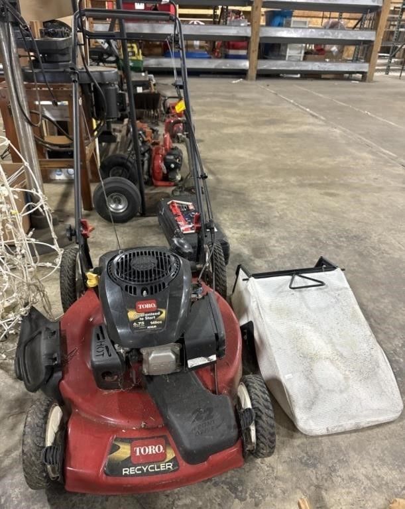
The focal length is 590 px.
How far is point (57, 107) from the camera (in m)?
3.266
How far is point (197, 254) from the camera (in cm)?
220.9
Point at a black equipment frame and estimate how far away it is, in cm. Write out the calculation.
Position in the image: (293, 274)
Endpoints: (236, 278), (343, 270)
Size in pixels = √((343 − 236)² + (278 − 270)²) = 107 px
Physical size ≈ 41.8 cm
Depth = focal length × physical size ÷ size in pixels = 590 × 41.8 ÷ 107 = 230.5 cm
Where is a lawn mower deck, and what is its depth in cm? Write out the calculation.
Position in the image: (138, 423)
Endpoints: (65, 403), (238, 433)
Size in pixels = √((238 − 65)² + (433 − 403)²) = 176 px
Physical size ≈ 48.6 cm
Depth = focal length × physical size ÷ size in pixels = 590 × 48.6 ÷ 176 = 162.9 cm
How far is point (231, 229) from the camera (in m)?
3.027
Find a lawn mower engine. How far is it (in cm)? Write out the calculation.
Position in the image: (154, 317)
Endpoints: (130, 250), (172, 372)
Size in pixels = √((172 − 130)² + (372 − 250)²) = 129 px
Physical size ≈ 35.5 cm
Depth = focal length × physical size ÷ size in pixels = 590 × 35.5 ÷ 129 = 162.4 cm
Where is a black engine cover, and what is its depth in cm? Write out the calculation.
Position in the image: (145, 296)
Endpoints: (142, 247), (148, 345)
Size in pixels = √((148 − 142)² + (345 − 247)²) = 98 px
Physical size ≈ 26.7 cm
Depth = focal length × physical size ÷ size in pixels = 590 × 26.7 ÷ 98 = 160.7 cm
